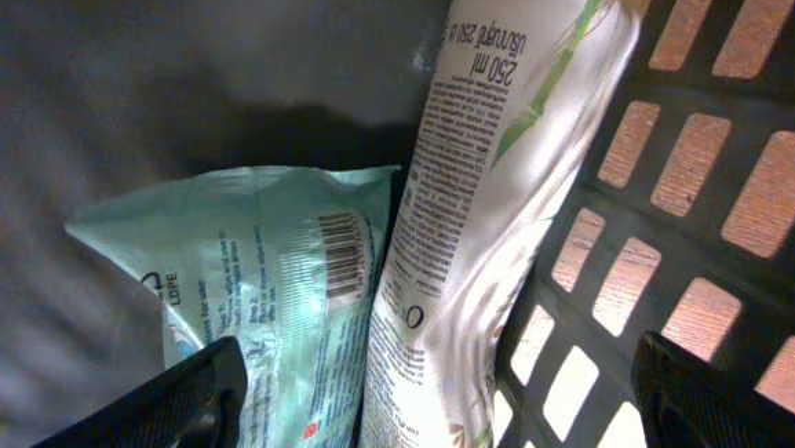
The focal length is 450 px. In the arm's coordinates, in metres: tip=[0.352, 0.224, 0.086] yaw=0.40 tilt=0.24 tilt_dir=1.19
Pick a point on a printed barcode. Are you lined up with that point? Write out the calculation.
Printed barcode: at (341, 228)
Where the gripper would land: (423, 298)
Offset right in the picture ≈ -0.021 m
Offset up in the picture ≈ 0.014 m
Picture right, in the arm's axes = (cos(yaw), sin(yaw)) = (cos(0.40), sin(0.40)) = (0.921, 0.389)
Picture up, in the arm's axes = (-sin(yaw), cos(yaw)) = (-0.389, 0.921)
Move = offset right × picture right + offset up × picture up = -0.021 × (0.921, 0.389) + 0.014 × (-0.389, 0.921) = (-0.025, 0.005) m
Target = tip + move = (0.352, 0.224) + (-0.025, 0.005) = (0.327, 0.229) m
Length of the move = √((-0.025)² + 0.005²) = 0.025 m
Lined up (within 0.02 m)? 0.025 ≥ 0.02, so no
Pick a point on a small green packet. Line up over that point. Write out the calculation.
Small green packet: at (250, 243)
Where the gripper would land: (423, 298)
Offset right in the picture ≈ -0.045 m
Offset up in the picture ≈ 0.015 m
Picture right, in the arm's axes = (cos(yaw), sin(yaw)) = (cos(0.40), sin(0.40)) = (0.921, 0.389)
Picture up, in the arm's axes = (-sin(yaw), cos(yaw)) = (-0.389, 0.921)
Move = offset right × picture right + offset up × picture up = -0.045 × (0.921, 0.389) + 0.015 × (-0.389, 0.921) = (-0.047, -0.004) m
Target = tip + move = (0.352, 0.224) + (-0.047, -0.004) = (0.305, 0.220) m
Length of the move = √((-0.047)² + (-0.004)²) = 0.047 m
Lined up before the move (within 0.02 m)? 0.047 ≥ 0.02, so no
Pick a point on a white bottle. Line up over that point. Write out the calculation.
White bottle: at (540, 35)
Where the gripper would land: (423, 298)
Offset right in the picture ≈ 0.027 m
Offset up in the picture ≈ 0.067 m
Picture right, in the arm's axes = (cos(yaw), sin(yaw)) = (cos(0.40), sin(0.40)) = (0.921, 0.389)
Picture up, in the arm's axes = (-sin(yaw), cos(yaw)) = (-0.389, 0.921)
Move = offset right × picture right + offset up × picture up = 0.027 × (0.921, 0.389) + 0.067 × (-0.389, 0.921) = (-0.001, 0.072) m
Target = tip + move = (0.352, 0.224) + (-0.001, 0.072) = (0.351, 0.296) m
Length of the move = √((-0.001)² + 0.072²) = 0.072 m
Lined up before the move (within 0.02 m)? 0.072 ≥ 0.02, so no
